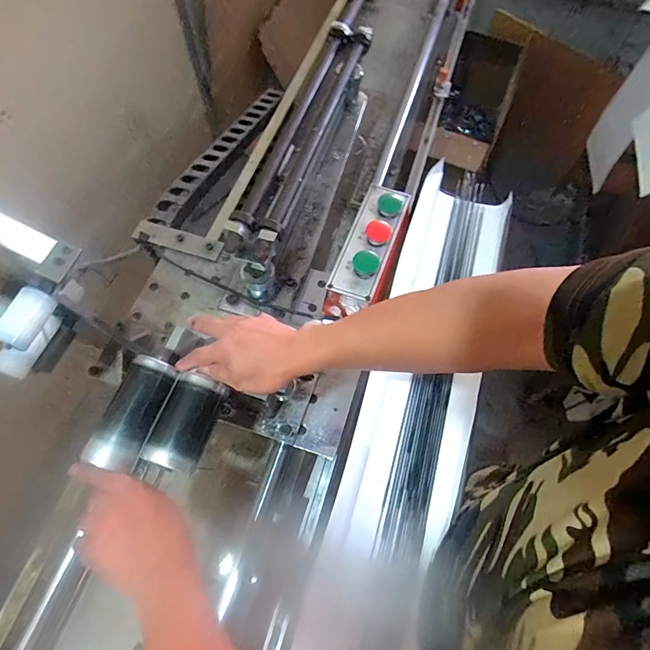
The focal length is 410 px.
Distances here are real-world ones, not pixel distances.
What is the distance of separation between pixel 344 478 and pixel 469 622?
373 millimetres

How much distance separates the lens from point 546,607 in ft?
0.764

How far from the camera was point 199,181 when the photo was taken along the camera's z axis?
0.858 m

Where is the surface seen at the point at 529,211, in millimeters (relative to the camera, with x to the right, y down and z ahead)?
(801, -440, 1620)

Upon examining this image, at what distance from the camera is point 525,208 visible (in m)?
1.630

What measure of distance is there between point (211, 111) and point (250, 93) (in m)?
0.177

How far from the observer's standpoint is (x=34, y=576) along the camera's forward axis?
598 millimetres

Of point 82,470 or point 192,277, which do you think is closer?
point 82,470

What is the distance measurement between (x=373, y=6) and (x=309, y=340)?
127.8 centimetres

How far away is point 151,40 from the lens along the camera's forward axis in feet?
4.966

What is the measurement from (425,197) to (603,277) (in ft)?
1.906

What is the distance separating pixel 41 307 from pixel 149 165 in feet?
4.868

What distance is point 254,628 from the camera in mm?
595

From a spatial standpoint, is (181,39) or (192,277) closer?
(192,277)

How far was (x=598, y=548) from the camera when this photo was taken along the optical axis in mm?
225

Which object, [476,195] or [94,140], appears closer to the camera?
[476,195]

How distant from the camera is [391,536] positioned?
2.095 feet

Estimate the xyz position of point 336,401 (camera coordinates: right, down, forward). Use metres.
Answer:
(0.018, 0.119, 0.629)

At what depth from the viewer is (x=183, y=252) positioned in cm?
75.0

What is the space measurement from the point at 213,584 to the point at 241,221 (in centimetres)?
53.0

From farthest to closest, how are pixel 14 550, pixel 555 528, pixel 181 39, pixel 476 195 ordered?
1. pixel 181 39
2. pixel 14 550
3. pixel 476 195
4. pixel 555 528

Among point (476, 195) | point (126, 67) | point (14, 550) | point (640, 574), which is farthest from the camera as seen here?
point (126, 67)

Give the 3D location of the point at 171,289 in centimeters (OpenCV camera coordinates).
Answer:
(-26.4, -6.0, 71.5)
